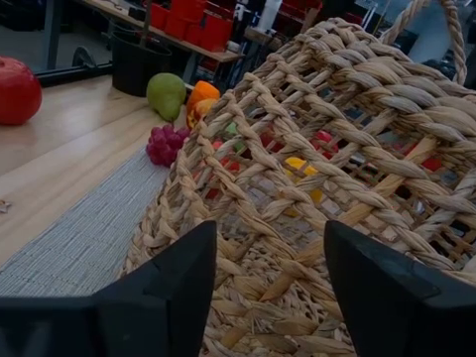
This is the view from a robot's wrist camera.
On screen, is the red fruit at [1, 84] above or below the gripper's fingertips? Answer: above
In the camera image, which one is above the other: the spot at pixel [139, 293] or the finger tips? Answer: the finger tips
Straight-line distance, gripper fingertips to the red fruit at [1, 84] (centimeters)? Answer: 41.8
